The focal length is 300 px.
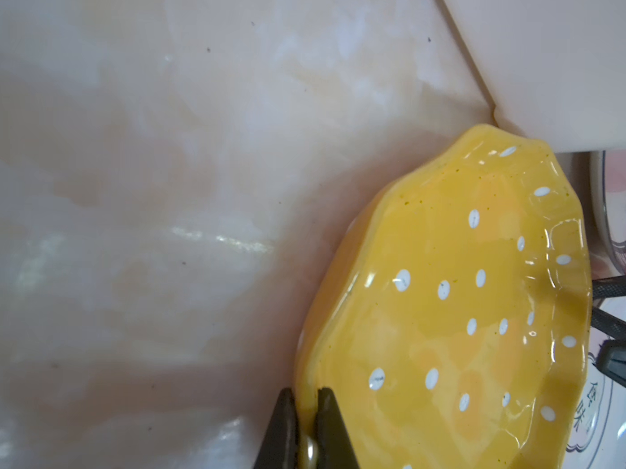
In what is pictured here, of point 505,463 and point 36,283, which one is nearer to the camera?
point 36,283

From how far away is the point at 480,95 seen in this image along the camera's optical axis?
150 millimetres

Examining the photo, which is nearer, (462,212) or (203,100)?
(203,100)

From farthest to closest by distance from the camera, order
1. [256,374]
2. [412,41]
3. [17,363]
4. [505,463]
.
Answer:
[505,463] > [412,41] > [256,374] > [17,363]

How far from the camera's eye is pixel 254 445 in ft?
0.330

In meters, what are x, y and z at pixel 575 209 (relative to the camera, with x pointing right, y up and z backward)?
(0.144, 0.013, -0.169)

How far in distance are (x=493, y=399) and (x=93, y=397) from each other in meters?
0.179

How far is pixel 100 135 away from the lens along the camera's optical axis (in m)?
0.073

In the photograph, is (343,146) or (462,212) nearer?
(343,146)

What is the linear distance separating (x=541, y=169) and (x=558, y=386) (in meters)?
0.119

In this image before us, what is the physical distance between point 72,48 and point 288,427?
0.101 m

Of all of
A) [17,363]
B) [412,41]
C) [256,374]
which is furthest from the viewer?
[412,41]

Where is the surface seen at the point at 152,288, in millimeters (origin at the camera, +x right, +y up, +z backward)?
(-44, -14, -81)

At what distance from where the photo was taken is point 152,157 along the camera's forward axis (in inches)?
3.12

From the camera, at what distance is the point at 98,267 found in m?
0.075

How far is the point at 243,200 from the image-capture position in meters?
0.093

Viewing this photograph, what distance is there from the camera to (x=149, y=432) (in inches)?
3.29

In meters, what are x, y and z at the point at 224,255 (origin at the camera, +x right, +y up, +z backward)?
(-0.027, -0.006, -0.091)

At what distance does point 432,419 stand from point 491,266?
0.074 metres

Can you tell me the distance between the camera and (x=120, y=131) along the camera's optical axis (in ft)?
0.246

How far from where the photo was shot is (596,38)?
10.6 centimetres

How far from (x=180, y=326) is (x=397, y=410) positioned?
91 millimetres
